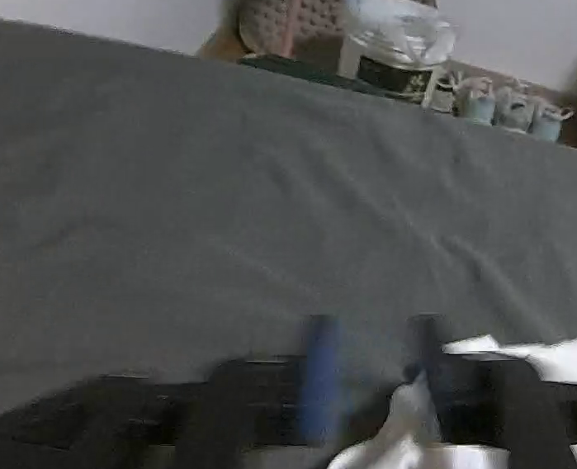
Question: What's the depth to pixel column 454, row 376?
a) 3 centimeters
b) 6 centimeters
c) 10 centimeters
Answer: c

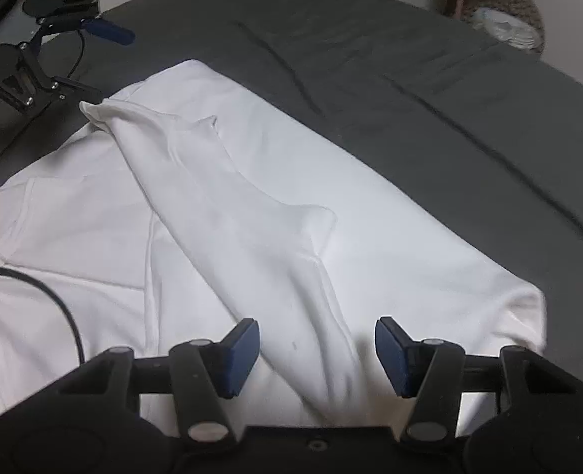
Question: What's the depth to pixel column 486, row 24?
a) 107 centimeters
b) 352 centimeters
c) 194 centimeters
d) 59 centimeters
Answer: a

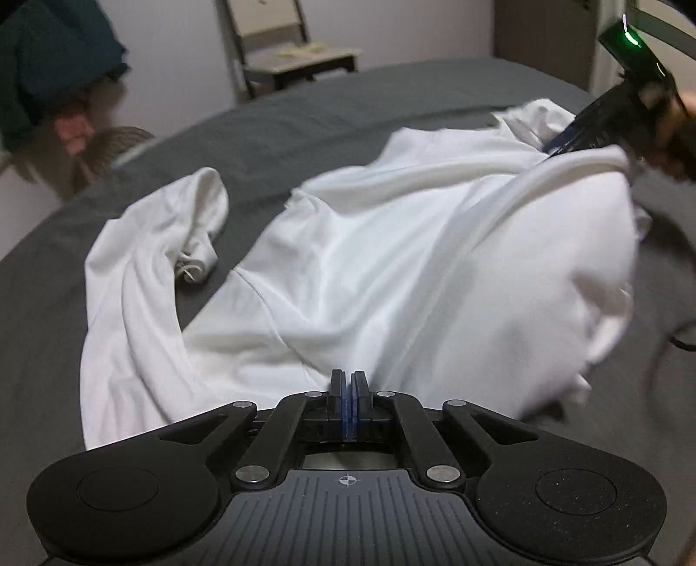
Question: What's the depth to pixel column 212, row 184?
a) 15 centimeters
b) 26 centimeters
Answer: b

